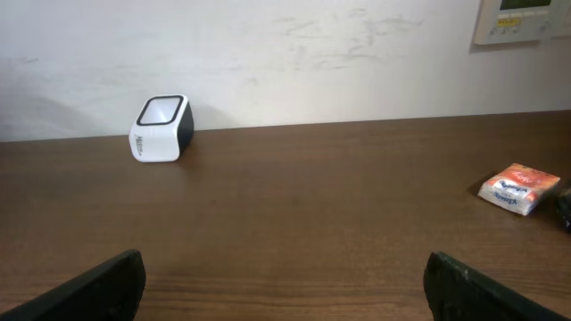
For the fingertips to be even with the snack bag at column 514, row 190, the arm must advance 22 cm.
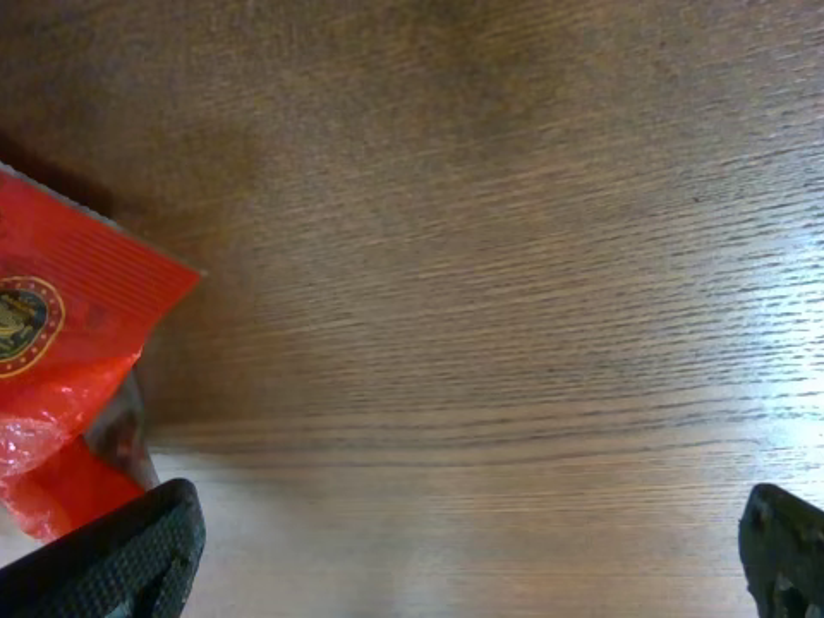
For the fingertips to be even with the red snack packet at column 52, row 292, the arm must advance 7 cm.
